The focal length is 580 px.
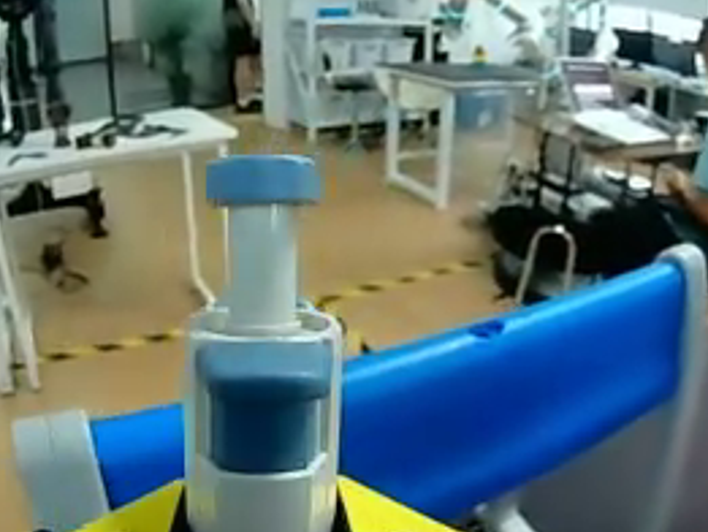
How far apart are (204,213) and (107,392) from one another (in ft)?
5.011

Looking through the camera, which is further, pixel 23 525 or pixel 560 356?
pixel 23 525

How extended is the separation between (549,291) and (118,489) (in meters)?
1.357

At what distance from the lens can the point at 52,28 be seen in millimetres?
2446

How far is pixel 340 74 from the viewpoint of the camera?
167.43 inches

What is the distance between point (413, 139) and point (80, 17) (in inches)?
130.99

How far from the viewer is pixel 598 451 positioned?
507 mm

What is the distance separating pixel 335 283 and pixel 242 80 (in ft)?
11.661

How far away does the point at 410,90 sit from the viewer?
12.334 ft

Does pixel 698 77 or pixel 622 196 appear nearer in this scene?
pixel 622 196

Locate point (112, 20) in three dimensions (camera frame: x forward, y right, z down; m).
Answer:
(4.832, -2.242, -2.397)

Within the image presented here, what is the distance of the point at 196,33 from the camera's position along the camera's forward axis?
5300mm

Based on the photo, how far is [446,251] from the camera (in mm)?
2768

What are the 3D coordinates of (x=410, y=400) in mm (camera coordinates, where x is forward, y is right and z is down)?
(177, 19, 42)

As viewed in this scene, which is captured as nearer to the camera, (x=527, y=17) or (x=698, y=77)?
(x=527, y=17)

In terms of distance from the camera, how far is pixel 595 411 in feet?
0.739

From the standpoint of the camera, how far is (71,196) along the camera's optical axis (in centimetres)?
272.6
